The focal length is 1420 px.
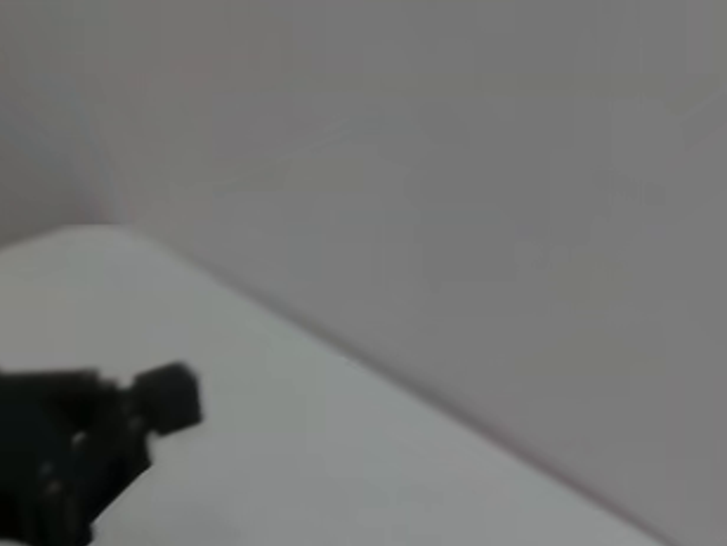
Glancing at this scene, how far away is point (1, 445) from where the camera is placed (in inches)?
17.30

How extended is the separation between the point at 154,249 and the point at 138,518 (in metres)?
0.240

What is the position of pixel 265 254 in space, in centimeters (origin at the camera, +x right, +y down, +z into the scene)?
(-5.1, -1.0, 75.6)

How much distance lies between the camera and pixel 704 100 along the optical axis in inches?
18.50

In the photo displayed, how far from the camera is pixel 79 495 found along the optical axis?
0.441 metres

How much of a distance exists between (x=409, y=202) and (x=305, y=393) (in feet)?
0.401

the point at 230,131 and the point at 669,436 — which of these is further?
the point at 230,131

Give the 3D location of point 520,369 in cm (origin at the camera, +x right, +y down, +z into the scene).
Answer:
(6.8, 4.2, 62.1)

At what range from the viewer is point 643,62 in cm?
48.5

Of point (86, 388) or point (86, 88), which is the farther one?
point (86, 88)

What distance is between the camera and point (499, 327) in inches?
24.39

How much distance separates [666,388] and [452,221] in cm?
12.3

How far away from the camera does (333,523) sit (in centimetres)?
61.5

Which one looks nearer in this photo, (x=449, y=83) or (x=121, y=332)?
(x=449, y=83)

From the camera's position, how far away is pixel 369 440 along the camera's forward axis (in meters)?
0.665

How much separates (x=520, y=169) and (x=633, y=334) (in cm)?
7.9

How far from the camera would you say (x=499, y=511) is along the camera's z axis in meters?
0.616

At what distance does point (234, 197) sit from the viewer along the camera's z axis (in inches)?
29.73

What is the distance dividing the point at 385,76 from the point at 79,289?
10.37 inches

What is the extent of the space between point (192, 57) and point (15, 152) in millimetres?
267

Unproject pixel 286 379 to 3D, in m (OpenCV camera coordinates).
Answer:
(-0.038, 0.053, 0.713)
